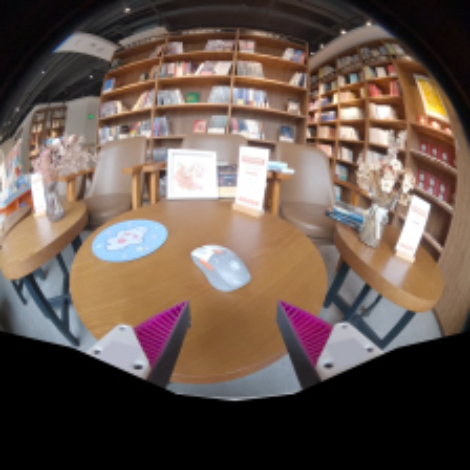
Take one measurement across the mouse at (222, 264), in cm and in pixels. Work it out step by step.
Real span ≈ 6.1 cm
Edges: (207, 276), (236, 255)
Apparent span = √((236 − 207)² + (276 − 255)²) = 36 px
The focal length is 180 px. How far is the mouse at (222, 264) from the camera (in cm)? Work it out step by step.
Distance = focal length × real span ÷ apparent span = 180 × 6.1 ÷ 36 = 30.5 cm
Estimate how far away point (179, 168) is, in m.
0.939
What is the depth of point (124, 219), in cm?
48.8
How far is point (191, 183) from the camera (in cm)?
97.0
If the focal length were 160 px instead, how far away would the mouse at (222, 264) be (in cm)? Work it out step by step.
Distance = focal length × real span ÷ apparent span = 160 × 6.1 ÷ 36 = 27.1 cm
